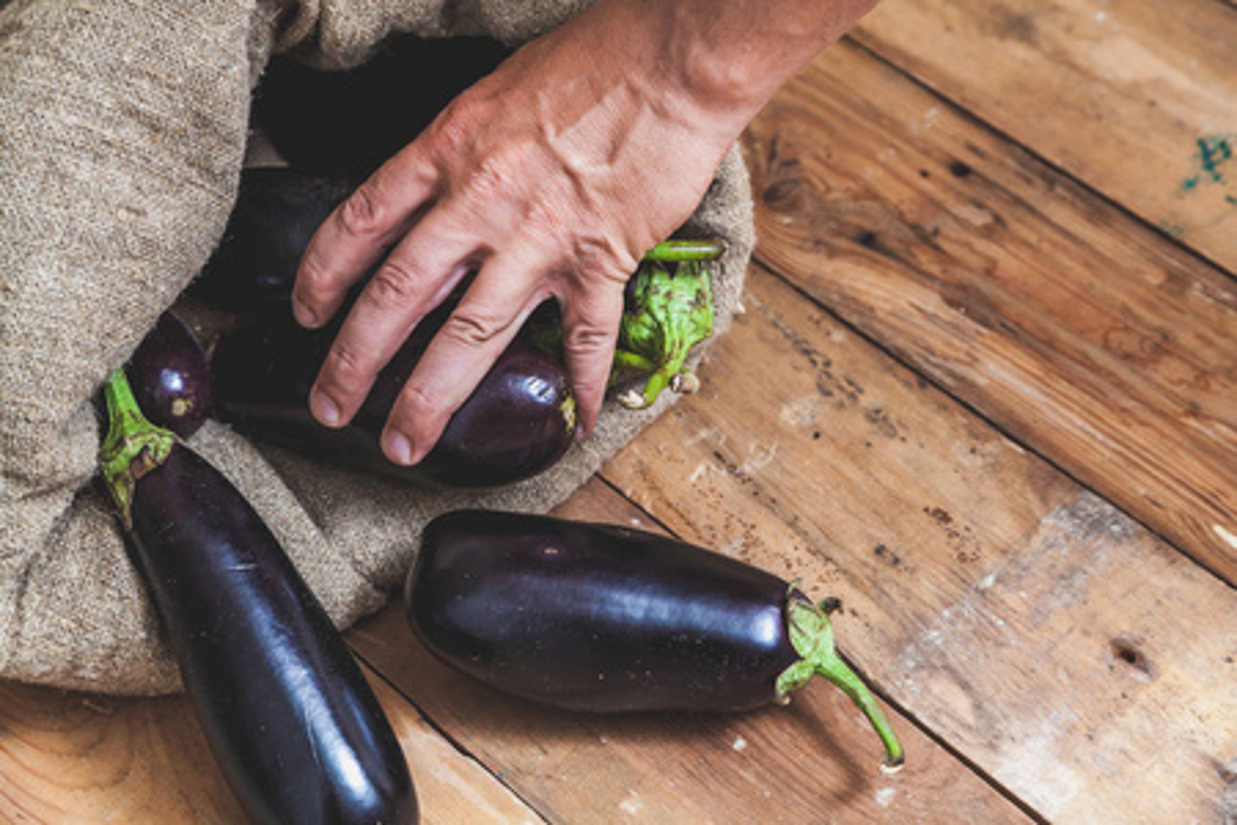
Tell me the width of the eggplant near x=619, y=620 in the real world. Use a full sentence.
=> Measured across, the eggplant near x=619, y=620 comes to 69 mm.
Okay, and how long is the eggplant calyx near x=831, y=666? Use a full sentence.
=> The longest measurement of the eggplant calyx near x=831, y=666 is around 80 mm.
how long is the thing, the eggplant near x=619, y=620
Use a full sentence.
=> The longest visible dimension of the eggplant near x=619, y=620 is 189 mm.
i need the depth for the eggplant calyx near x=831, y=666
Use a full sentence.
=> The camera sees the eggplant calyx near x=831, y=666 at a depth of 835 mm.
